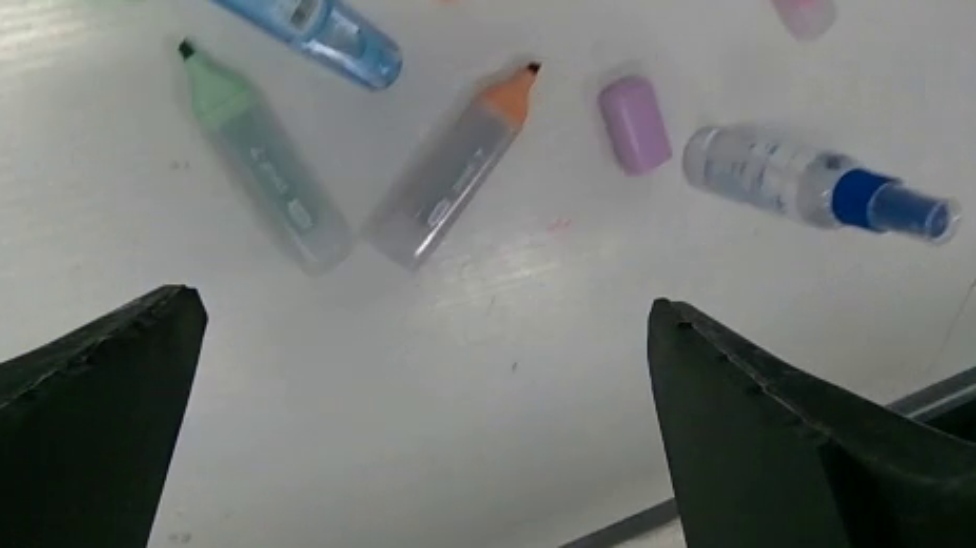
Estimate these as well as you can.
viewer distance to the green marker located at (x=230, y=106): 30.7 centimetres
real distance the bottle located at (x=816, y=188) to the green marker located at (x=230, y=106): 22.8 centimetres
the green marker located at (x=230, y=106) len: 10.4 centimetres
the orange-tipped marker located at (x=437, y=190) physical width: 2.5 centimetres
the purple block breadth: 2.4 centimetres
